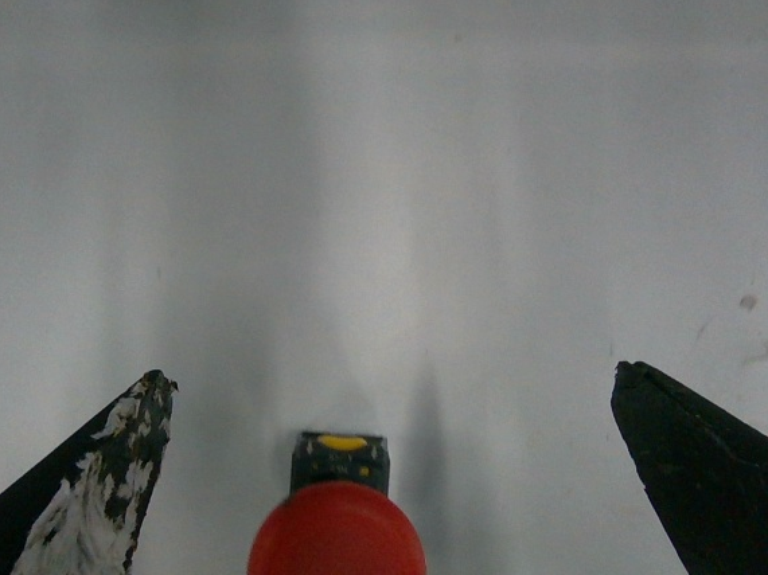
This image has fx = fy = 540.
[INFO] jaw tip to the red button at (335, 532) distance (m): 0.032
